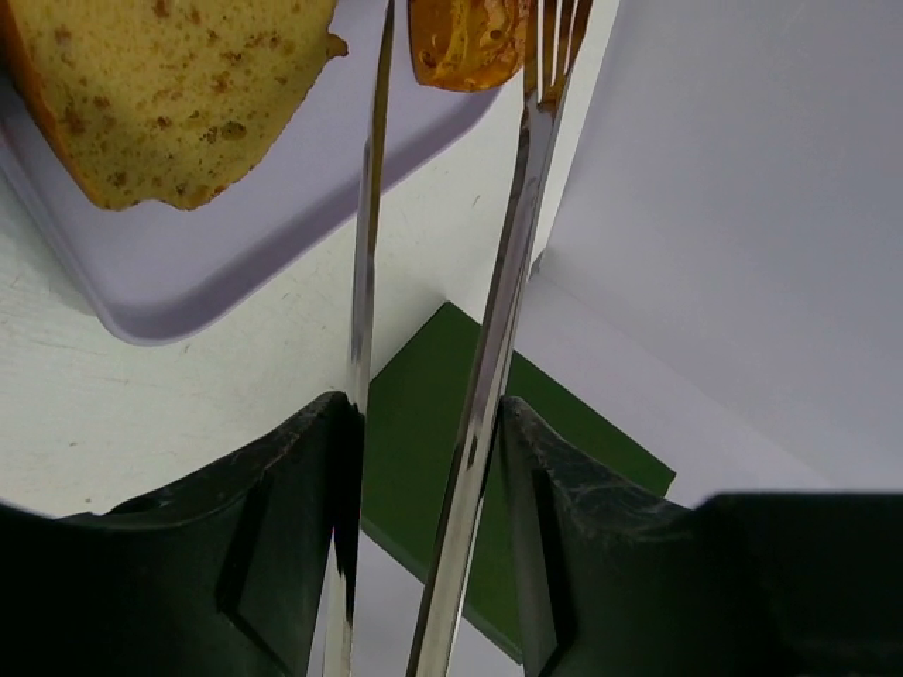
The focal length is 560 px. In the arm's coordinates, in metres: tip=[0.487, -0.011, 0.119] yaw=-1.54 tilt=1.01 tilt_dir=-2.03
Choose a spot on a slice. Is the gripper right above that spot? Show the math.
Slice: pixel (158, 99)
Spot straight below the gripper: (168, 222)
Error right in the image ≈ 0.013 m
Error up in the image ≈ 0.058 m
Image right, in the arm's axes = (cos(yaw), sin(yaw)) = (cos(-1.54), sin(-1.54)) = (0.031, -1.000)
Image up, in the arm's axes = (-sin(yaw), cos(yaw)) = (1.000, 0.031)
Move = error right × image right + error up × image up = 0.013 × (0.031, -1.000) + 0.058 × (1.000, 0.031) = (0.058, -0.011) m
New position = tip + move = (0.487, -0.011) + (0.058, -0.011) = (0.545, -0.022) m
Distance to move = √(0.058² + (-0.011)²) = 0.059 m
Lined up (within 0.02 m)? 0.059 ≥ 0.02, so no
